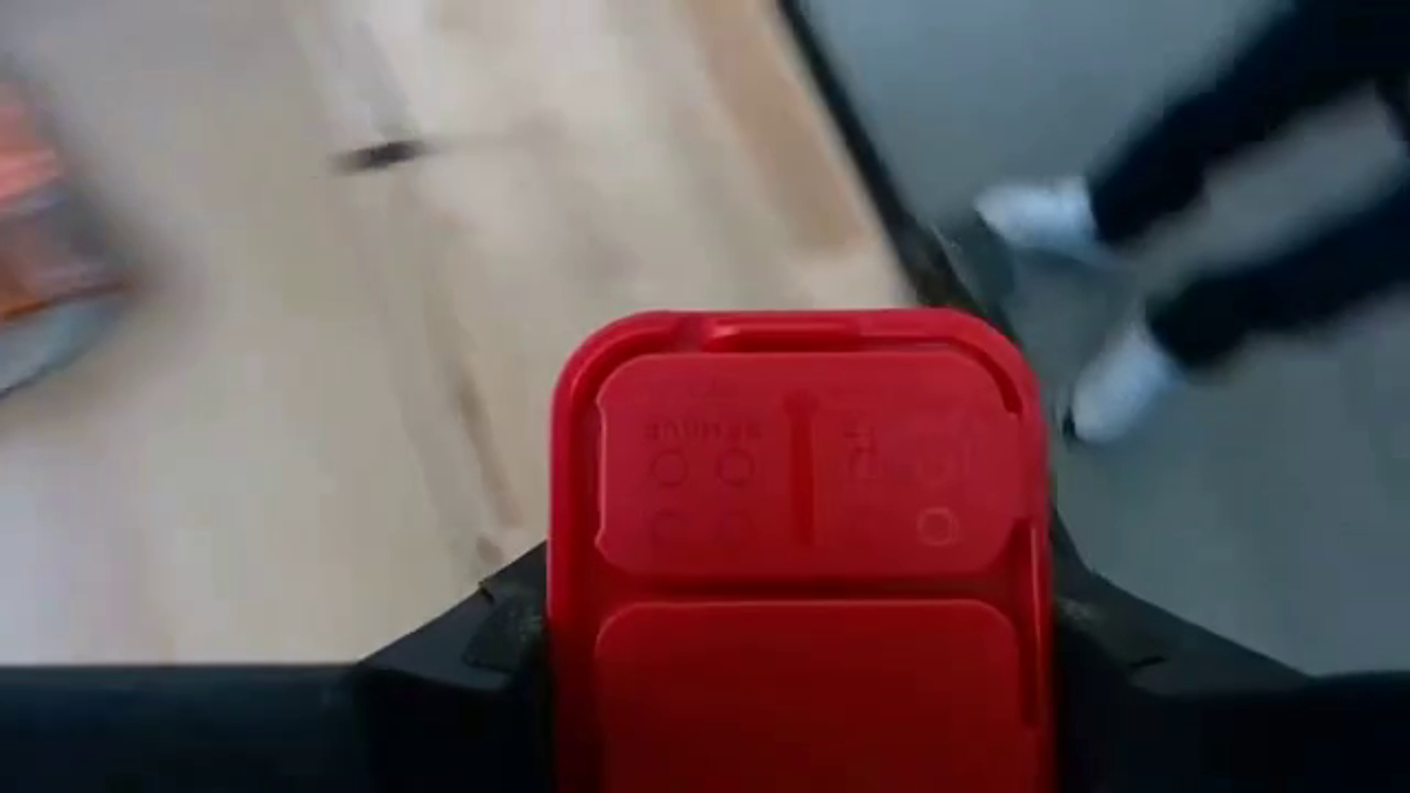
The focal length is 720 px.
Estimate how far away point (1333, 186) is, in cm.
43.5
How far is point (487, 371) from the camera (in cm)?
35.2
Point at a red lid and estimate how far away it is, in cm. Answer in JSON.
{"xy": [800, 529], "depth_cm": 6.8}
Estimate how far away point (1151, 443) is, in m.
0.386
